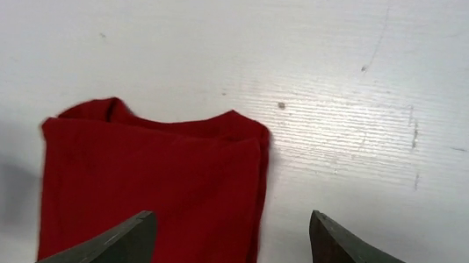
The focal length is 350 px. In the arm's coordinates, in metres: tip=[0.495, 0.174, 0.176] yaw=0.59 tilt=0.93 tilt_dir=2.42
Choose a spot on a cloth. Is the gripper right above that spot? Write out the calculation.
Cloth: pixel (116, 164)
Spot straight below the gripper: (297, 202)
Offset right in the image ≈ -0.172 m
Offset up in the image ≈ 0.033 m
Image right, in the arm's axes = (cos(yaw), sin(yaw)) = (cos(0.59), sin(0.59)) = (0.831, 0.556)
Image up, in the arm's axes = (-sin(yaw), cos(yaw)) = (-0.556, 0.831)
Move = offset right · image right + offset up · image up = -0.172 · (0.831, 0.556) + 0.033 · (-0.556, 0.831) = (-0.161, -0.068) m
Goal = tip + move = (0.495, 0.174) + (-0.161, -0.068) = (0.334, 0.106) m
Length of the move = √((-0.161)² + (-0.068)²) = 0.175 m
Lined up (within 0.02 m)? 0.175 ≥ 0.02, so no
